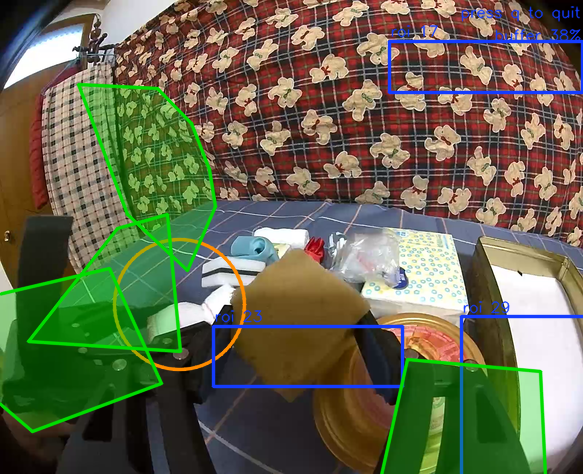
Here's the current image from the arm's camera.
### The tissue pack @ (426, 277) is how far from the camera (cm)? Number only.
16.6

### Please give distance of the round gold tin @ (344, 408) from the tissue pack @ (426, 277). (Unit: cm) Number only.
12.7

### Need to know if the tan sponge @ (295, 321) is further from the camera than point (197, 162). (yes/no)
No.

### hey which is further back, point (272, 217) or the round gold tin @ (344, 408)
point (272, 217)

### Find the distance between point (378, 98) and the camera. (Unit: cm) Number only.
31.8

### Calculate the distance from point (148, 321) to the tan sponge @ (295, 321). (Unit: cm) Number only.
14.6

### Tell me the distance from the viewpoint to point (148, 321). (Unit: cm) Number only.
16.1

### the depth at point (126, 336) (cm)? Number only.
20.1

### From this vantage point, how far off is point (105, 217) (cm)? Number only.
71.2

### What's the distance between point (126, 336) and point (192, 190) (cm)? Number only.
59.6

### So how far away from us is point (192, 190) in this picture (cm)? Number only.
68.8

